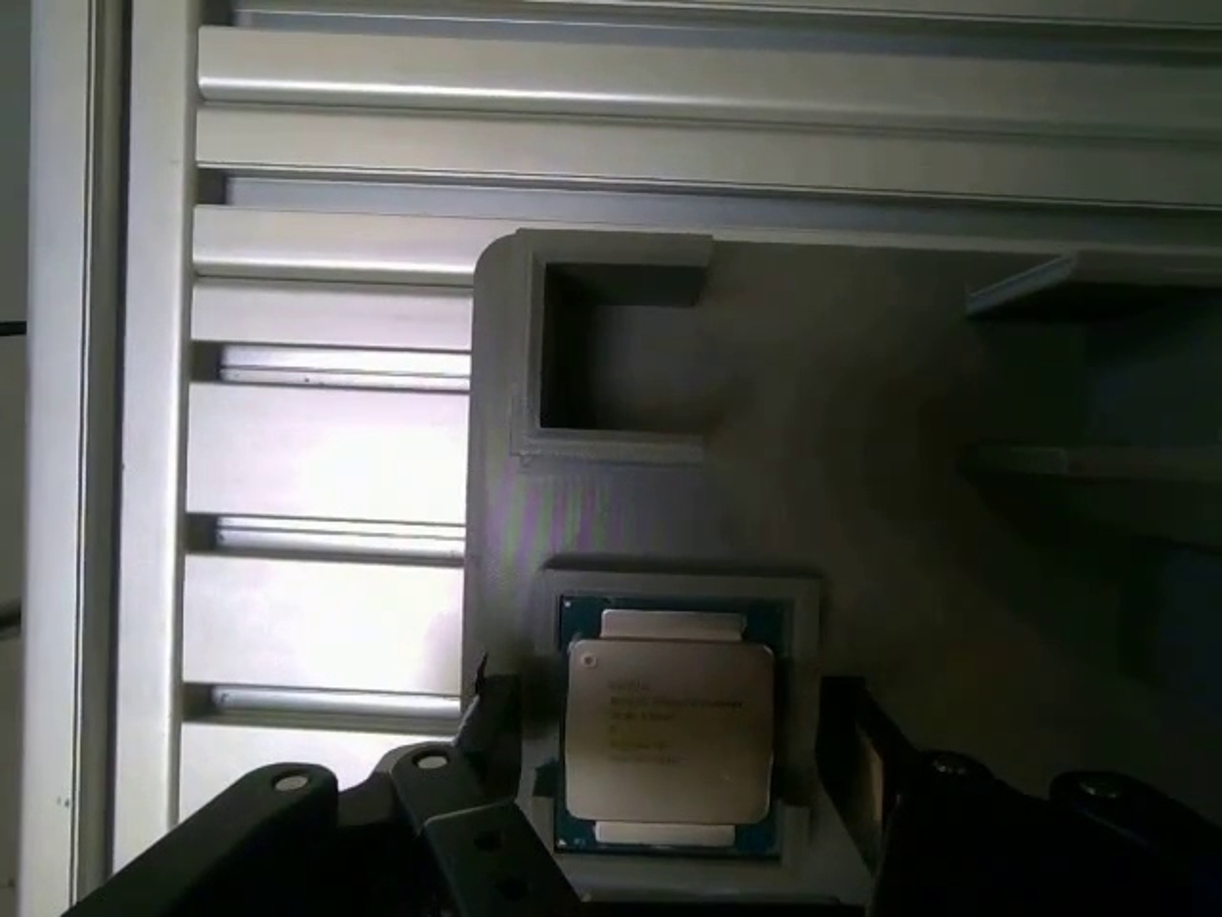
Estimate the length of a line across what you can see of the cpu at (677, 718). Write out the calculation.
True size: about 5.8 cm
Edges: (674, 852), (682, 577)
Size in pixels = sqrt((682 - 674)^2 + (852 - 577)^2) = 275 px
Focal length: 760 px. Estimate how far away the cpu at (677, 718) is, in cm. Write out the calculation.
Depth = focal length * true size / size in pixels = 760 * 5.8 / 275 = 16.0 cm
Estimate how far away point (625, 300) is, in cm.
15.9
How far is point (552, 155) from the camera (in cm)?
17.0
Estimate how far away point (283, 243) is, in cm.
17.1
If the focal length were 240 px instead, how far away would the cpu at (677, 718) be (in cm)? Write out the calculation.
Depth = focal length * true size / size in pixels = 240 * 5.8 / 275 = 5.1 cm
